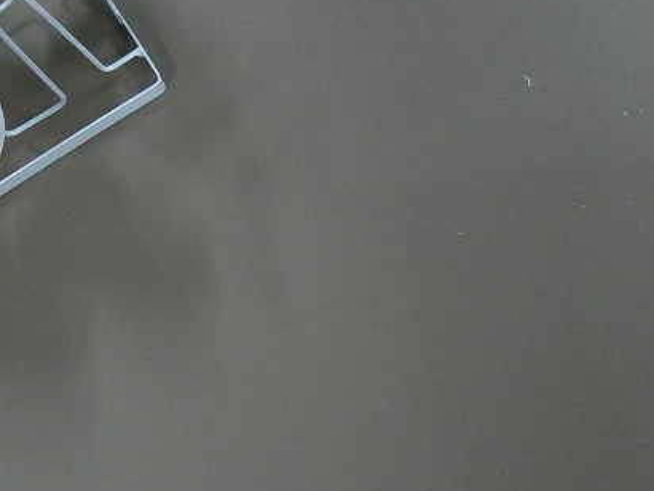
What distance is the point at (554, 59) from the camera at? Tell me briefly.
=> Somewhere near 467 mm.
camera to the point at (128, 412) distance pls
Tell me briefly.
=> Around 429 mm.
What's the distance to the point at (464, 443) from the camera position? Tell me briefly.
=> Estimated at 426 mm.
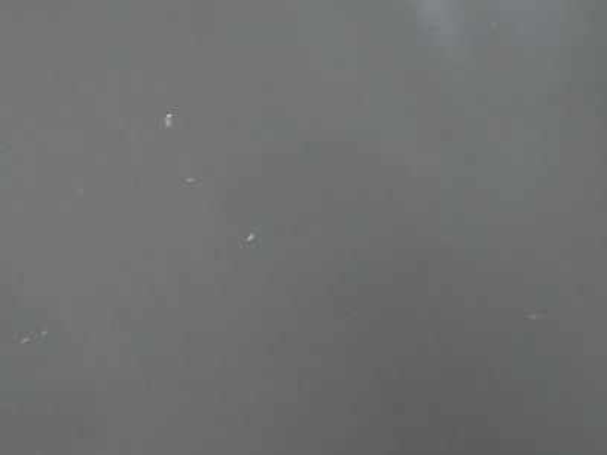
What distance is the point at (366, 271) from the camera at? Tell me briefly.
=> Somewhere near 355 mm.
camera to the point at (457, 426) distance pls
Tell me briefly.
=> Around 334 mm.
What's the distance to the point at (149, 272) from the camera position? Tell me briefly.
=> Estimated at 356 mm.
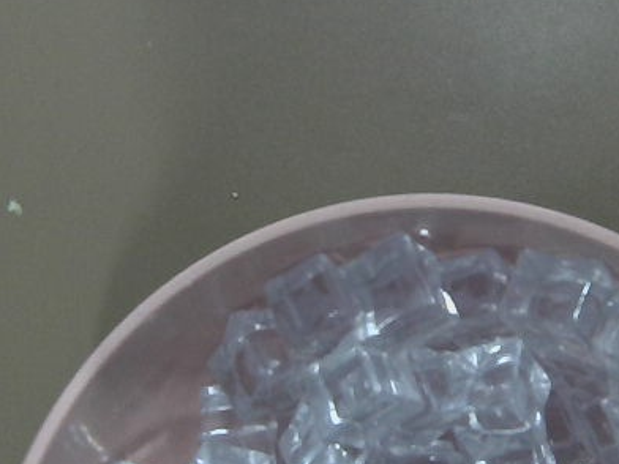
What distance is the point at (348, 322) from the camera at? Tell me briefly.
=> Somewhere near 198 mm.
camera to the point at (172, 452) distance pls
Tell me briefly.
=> Around 214 mm.
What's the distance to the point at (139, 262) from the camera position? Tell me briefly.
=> Estimated at 280 mm.
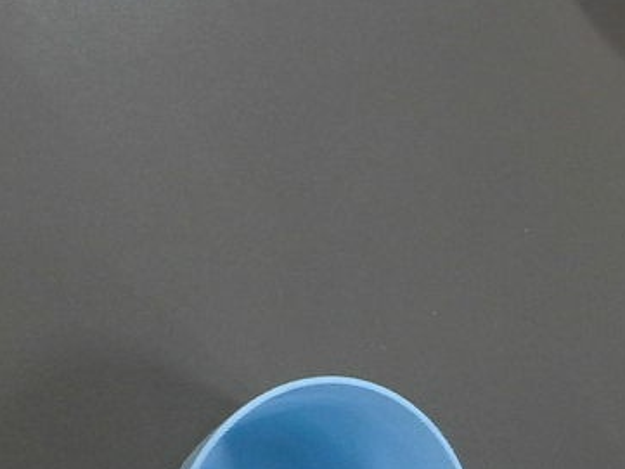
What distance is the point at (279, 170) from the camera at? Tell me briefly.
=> Somewhere near 296 mm.
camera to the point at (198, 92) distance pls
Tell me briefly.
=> Around 293 mm.
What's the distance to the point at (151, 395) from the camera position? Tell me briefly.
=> Estimated at 265 mm.
